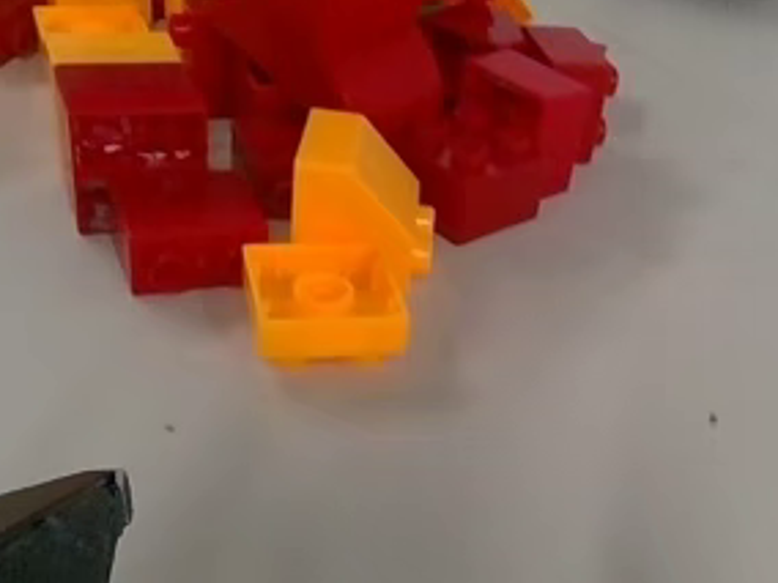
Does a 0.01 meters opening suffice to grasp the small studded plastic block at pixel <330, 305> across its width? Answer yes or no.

no

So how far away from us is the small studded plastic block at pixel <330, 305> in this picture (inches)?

approximately 8.8 inches

